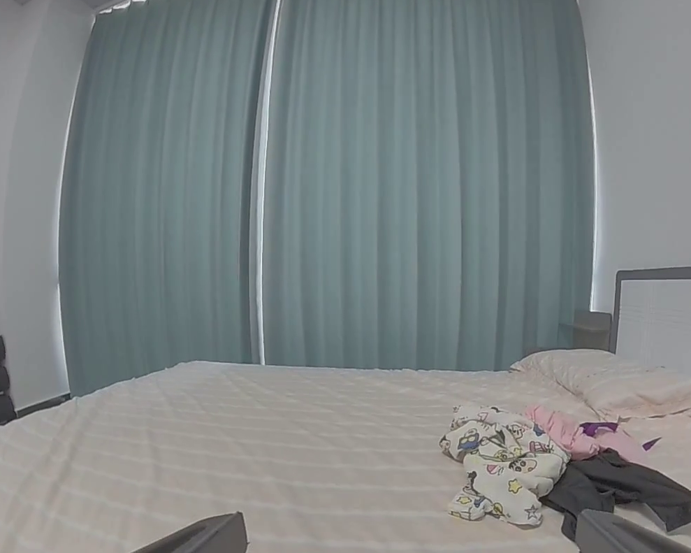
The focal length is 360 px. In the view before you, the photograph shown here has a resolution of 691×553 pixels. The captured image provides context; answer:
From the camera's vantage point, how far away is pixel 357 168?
1909 millimetres

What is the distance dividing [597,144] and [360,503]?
2.032m

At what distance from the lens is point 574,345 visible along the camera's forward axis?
1.606 m

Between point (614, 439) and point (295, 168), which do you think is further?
point (295, 168)

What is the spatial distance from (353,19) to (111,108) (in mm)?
1664

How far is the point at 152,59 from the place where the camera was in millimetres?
2201

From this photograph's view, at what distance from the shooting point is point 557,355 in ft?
4.097

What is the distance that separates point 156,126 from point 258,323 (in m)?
1.413

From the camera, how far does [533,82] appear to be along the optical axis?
1.747 m

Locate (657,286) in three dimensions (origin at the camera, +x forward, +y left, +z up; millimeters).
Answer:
(1042, -1142, 7)

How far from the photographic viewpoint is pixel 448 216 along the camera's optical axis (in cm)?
181.6

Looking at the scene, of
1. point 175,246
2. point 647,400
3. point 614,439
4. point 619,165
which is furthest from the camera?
point 175,246

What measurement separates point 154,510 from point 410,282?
5.072ft

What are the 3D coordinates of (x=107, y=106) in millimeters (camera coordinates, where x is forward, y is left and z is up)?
(2253, 1652, 1203)

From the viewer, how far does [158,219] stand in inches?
84.04

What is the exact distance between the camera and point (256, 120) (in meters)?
2.011

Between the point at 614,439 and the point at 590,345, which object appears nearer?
the point at 614,439

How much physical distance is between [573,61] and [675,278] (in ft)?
4.770

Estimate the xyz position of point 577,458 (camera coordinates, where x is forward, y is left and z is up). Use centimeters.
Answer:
(51.4, -41.6, -32.2)

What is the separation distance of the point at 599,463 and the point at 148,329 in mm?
2357

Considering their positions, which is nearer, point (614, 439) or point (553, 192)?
point (614, 439)

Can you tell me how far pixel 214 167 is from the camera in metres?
2.067

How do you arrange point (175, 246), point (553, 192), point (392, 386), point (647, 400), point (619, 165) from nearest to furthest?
point (647, 400) → point (392, 386) → point (619, 165) → point (553, 192) → point (175, 246)
